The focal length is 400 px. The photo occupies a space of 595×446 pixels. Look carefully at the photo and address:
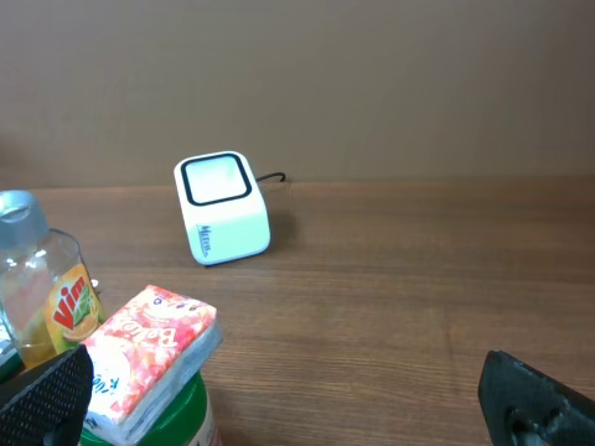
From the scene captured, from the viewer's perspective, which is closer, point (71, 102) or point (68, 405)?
point (68, 405)

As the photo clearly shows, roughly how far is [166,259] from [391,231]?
263 mm

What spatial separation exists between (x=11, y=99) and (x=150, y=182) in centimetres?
24.7

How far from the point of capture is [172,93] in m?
0.582

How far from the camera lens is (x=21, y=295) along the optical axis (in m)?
0.233

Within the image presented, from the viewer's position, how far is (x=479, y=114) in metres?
0.548

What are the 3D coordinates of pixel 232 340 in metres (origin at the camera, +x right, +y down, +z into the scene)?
(-0.055, 0.100, 0.341)

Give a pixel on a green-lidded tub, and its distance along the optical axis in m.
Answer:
(181, 415), 0.188 m

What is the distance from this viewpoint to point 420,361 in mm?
308

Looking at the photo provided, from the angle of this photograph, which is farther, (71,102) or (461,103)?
(71,102)

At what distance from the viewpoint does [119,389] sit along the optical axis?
16.8cm

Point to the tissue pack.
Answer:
(148, 345)

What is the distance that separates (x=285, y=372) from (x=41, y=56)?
1.902 ft

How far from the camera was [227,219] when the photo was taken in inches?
16.71

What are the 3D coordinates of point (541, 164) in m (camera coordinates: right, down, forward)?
(0.343, -0.083, 0.573)

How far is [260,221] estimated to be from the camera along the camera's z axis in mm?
437

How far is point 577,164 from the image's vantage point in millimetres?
567

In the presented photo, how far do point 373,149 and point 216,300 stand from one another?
13.06 inches

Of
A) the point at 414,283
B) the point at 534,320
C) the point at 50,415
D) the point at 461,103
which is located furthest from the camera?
the point at 461,103
